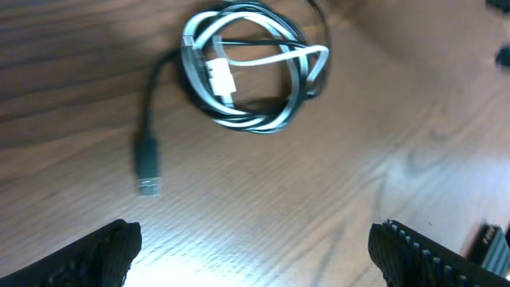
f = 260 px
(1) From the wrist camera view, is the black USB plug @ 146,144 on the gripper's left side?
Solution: yes
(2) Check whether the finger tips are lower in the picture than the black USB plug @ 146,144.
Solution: yes
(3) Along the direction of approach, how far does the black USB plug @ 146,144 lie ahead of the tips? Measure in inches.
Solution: approximately 3.5 in
